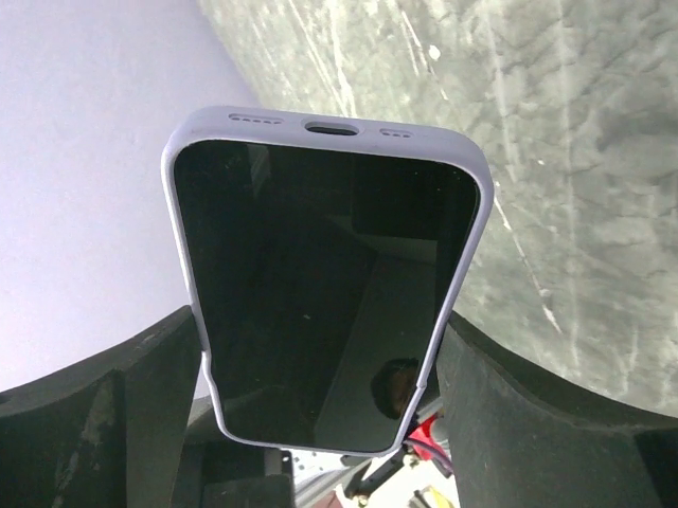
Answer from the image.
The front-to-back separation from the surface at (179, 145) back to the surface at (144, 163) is 573 millimetres.
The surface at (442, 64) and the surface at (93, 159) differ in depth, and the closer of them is the surface at (442, 64).
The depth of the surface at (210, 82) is 668 millimetres.
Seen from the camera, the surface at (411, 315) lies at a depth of 128 millimetres.
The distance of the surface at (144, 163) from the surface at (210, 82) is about 153 millimetres.
